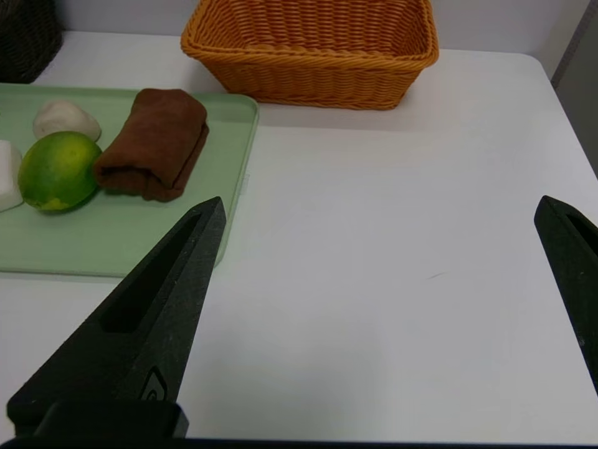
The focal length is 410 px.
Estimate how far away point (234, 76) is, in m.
0.48
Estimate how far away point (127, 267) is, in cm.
36.4
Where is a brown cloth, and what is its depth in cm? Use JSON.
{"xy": [142, 167], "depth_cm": 37.3}
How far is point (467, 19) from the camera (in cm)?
59.2
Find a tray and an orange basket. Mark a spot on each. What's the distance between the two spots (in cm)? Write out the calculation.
Tray: at (93, 241), depth ~ 38.1 cm
Orange basket: at (328, 53), depth ~ 43.5 cm
Offset in the image plane ~ 29.8 cm
Depth offset = 43.5 - 38.1 = 5.4 cm
Total distance = sqrt(offset in the image plane**2 + depth offset**2) = sqrt(29.8**2 + 5.4**2) = 30.3 cm
